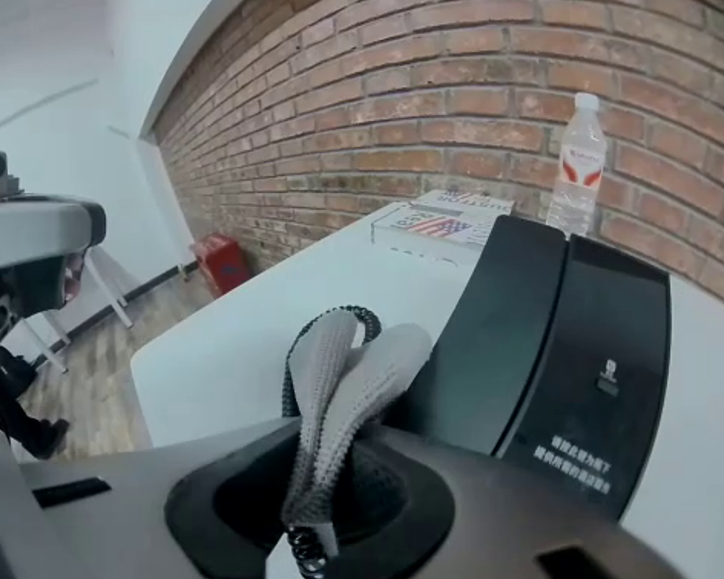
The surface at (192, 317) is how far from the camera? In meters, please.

Maybe 0.234 meters.

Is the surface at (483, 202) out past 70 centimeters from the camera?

No

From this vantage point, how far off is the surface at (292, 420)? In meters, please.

About 0.091 meters.

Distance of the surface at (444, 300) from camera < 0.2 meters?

No

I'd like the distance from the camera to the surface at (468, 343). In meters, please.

Estimated at 0.110 meters.

